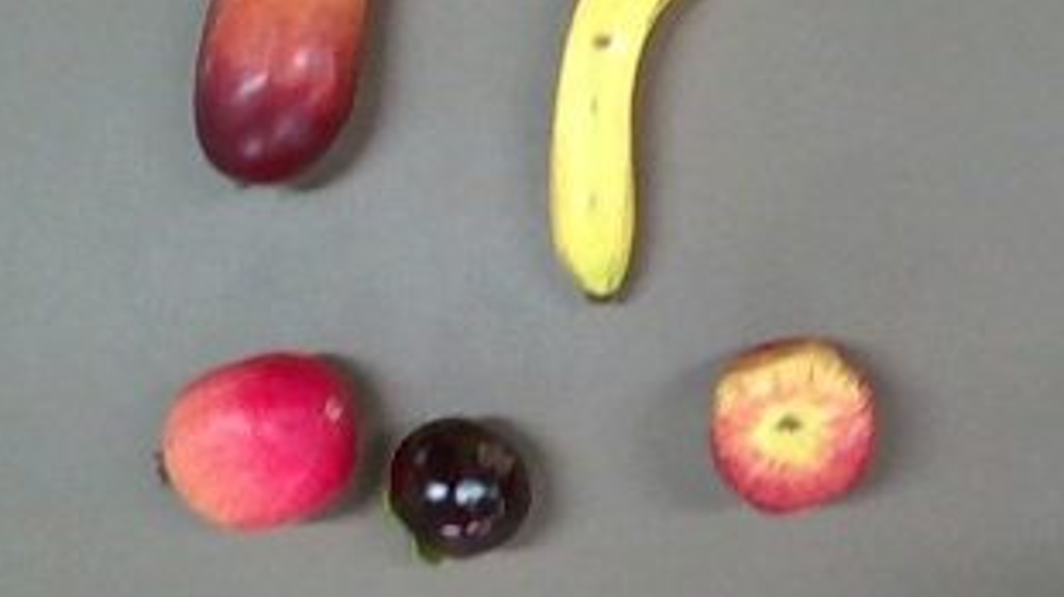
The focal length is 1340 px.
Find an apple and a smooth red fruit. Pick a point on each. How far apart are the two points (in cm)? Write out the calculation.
Apple: pixel (794, 399), depth ~ 52.6 cm
Smooth red fruit: pixel (283, 29), depth ~ 54.2 cm
Offset in the image plane ~ 25.7 cm
Depth offset = 54.2 - 52.6 = 1.6 cm
Distance = sqrt(offset in the image plane**2 + depth offset**2) = sqrt(25.7**2 + 1.6**2) = 25.7 cm
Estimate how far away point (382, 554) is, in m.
0.608
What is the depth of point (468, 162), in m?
0.593
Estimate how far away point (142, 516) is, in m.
0.616
